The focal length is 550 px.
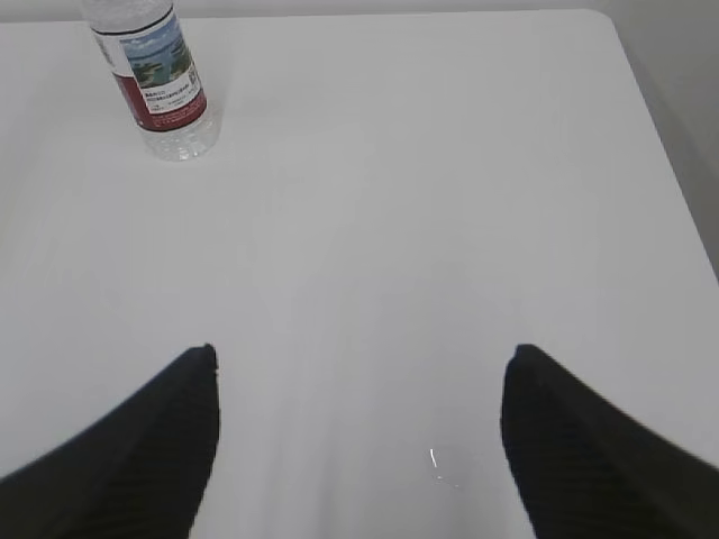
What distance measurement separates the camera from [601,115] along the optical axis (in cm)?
49.7

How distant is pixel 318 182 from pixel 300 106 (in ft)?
0.34

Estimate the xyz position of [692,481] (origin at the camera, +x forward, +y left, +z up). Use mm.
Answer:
(71, -42, -30)

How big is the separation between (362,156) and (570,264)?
194mm

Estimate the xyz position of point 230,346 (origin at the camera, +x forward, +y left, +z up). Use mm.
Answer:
(371, 88, -65)

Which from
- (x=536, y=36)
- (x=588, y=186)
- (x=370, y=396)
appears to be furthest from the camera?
(x=536, y=36)

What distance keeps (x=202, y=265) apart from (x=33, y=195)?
6.94 inches

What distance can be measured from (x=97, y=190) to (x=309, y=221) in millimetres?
188

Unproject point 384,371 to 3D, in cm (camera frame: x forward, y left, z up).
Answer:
(35.4, -1.5, -7.8)

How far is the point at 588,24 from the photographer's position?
58.5cm

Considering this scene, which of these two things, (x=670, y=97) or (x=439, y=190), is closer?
(x=439, y=190)

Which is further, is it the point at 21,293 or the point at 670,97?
the point at 670,97

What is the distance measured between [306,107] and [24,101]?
28.3 cm

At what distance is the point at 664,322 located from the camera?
36.7 centimetres

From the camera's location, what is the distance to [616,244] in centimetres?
40.9

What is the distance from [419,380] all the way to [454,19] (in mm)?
426

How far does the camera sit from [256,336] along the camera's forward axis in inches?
14.75

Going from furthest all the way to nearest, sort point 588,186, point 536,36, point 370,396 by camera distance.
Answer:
point 536,36
point 588,186
point 370,396

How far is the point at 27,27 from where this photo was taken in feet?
2.09

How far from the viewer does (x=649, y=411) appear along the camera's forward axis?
0.33 m

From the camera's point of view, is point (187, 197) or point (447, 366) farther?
point (187, 197)

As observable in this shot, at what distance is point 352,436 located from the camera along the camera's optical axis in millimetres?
329

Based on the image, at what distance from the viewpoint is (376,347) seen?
36.5cm
